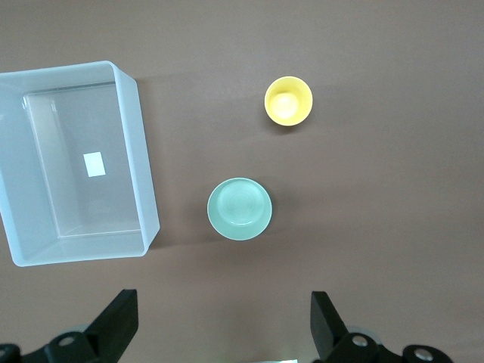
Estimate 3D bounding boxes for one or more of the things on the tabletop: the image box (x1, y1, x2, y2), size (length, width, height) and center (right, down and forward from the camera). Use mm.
- yellow cup: [265, 76, 312, 126]; [83, 78, 35]; [81, -142, 523] mm
- teal bowl: [207, 178, 272, 240]; [122, 117, 20]; [-4, 54, 576] mm

